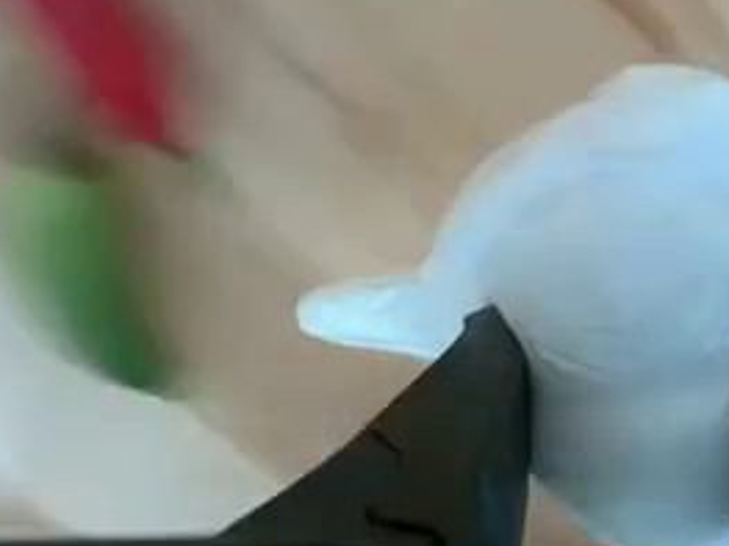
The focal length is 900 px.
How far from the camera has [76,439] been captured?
20.4 centimetres

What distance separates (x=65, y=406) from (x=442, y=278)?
11.1 cm

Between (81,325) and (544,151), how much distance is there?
11.2 centimetres

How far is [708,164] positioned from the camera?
0.090 metres

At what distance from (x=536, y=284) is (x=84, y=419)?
133 mm

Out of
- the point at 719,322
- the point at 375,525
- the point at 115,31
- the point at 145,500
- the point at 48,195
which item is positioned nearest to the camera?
the point at 375,525

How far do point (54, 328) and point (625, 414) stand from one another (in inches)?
5.07

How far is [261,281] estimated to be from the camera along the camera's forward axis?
0.177m

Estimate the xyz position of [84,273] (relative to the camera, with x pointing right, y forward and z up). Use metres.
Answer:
(-0.049, 0.176, 0.000)

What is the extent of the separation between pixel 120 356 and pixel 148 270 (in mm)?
20

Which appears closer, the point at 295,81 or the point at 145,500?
the point at 295,81

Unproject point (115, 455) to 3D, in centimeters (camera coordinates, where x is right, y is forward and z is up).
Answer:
(-5.0, 20.6, -3.8)

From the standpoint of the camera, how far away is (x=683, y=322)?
0.285 ft

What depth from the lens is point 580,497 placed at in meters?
0.096

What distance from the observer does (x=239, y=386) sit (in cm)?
19.3

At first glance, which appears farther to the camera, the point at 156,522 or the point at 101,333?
the point at 156,522

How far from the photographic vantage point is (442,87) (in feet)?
0.497

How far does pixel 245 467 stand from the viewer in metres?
0.206

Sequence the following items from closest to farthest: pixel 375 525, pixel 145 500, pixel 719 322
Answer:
pixel 375 525
pixel 719 322
pixel 145 500

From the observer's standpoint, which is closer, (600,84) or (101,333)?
(600,84)

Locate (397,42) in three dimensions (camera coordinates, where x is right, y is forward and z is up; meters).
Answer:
(0.006, 0.148, 0.038)

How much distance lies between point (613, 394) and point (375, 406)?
10.8 cm

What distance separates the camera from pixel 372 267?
6.85 inches
